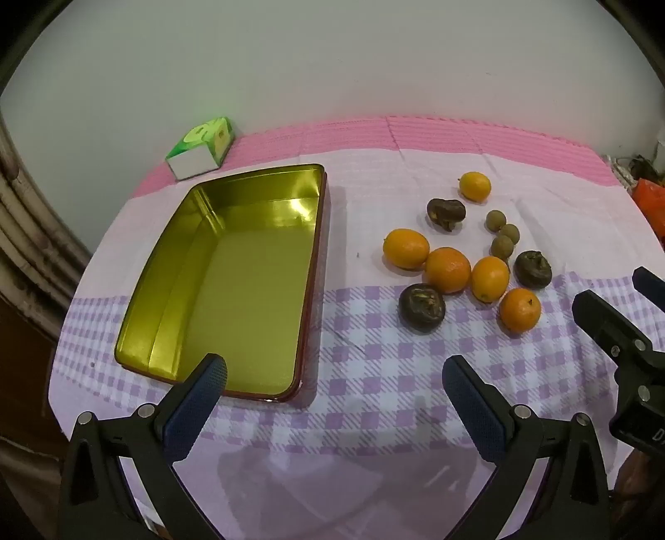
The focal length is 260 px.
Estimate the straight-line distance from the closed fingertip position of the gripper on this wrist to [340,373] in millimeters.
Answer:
63

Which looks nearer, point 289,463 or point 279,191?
point 289,463

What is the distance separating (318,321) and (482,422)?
0.16m

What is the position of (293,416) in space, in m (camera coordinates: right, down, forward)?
(-0.029, 0.099, 0.168)

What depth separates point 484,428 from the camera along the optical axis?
64 mm

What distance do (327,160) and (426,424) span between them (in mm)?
350

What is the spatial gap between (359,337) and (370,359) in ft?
0.07

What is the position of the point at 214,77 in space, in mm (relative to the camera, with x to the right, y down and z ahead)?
(-230, -396, 336)

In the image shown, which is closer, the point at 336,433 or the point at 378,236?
the point at 336,433

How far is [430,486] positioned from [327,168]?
0.37m

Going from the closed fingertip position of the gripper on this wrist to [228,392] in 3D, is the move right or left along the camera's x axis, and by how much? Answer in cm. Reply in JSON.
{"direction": "left", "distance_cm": 6.4}

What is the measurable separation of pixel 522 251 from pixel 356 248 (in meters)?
0.18

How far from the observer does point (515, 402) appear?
0.15m

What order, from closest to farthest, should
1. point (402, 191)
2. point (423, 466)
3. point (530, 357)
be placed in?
point (423, 466) → point (530, 357) → point (402, 191)

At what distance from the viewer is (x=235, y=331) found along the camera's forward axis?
0.21 meters

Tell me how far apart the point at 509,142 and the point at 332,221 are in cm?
41.4

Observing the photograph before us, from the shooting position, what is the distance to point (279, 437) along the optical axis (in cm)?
15.9

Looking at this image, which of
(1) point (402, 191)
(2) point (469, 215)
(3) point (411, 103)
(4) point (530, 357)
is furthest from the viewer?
(3) point (411, 103)

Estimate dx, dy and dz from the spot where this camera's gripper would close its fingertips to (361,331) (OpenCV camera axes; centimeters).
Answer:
(2.3, 0.5, 6.9)

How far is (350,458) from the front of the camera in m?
0.15

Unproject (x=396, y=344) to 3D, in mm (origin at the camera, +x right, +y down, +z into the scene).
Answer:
(49, 49, 190)

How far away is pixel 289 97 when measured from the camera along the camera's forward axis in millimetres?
395

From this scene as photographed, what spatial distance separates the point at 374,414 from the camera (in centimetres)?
16.3

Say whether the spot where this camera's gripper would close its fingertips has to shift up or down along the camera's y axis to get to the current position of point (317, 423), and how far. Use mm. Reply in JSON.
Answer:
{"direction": "down", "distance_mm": 67}

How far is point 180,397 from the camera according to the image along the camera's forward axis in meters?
0.07

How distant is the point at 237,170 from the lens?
1.229 feet

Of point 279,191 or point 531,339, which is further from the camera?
point 279,191
